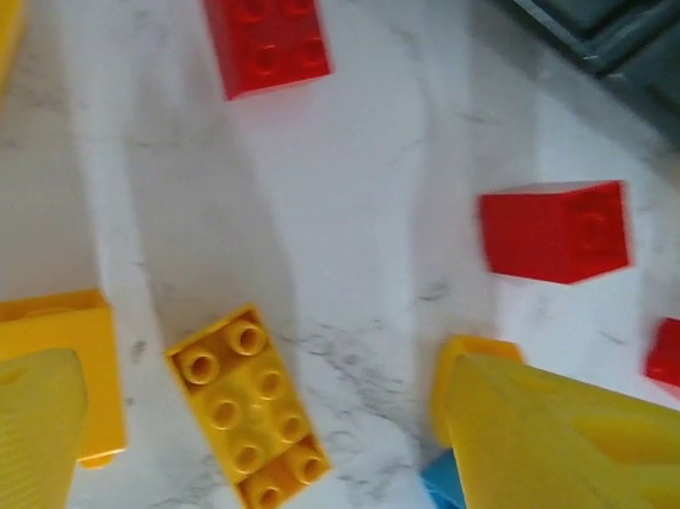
To place a cup beside the yellow lego at column 230, row 372 on the side away from the yellow brick at column 74, row 320, should it go right or left of the yellow lego at column 230, row 372 in the image?
Right
Because of the yellow brick at column 74, row 320, which side of the frame is the safe lane, left or right?
Right
